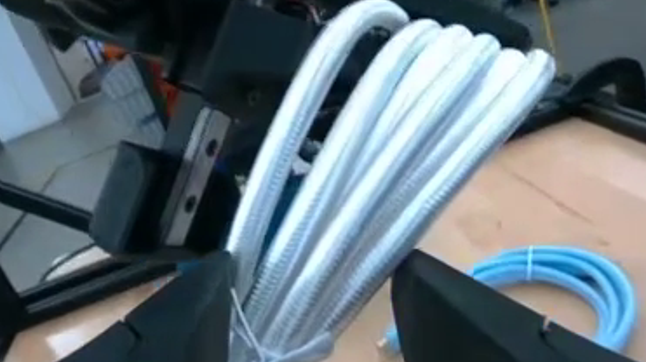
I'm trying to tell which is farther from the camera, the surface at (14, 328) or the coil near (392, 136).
surface at (14, 328)
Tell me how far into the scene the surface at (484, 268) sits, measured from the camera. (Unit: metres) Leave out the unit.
0.468
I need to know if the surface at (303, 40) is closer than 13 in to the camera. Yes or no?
Yes.
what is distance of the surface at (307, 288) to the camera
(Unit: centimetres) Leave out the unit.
10.3
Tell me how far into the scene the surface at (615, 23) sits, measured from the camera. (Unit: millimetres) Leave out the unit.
3563
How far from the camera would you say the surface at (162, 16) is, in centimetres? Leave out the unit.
15.9
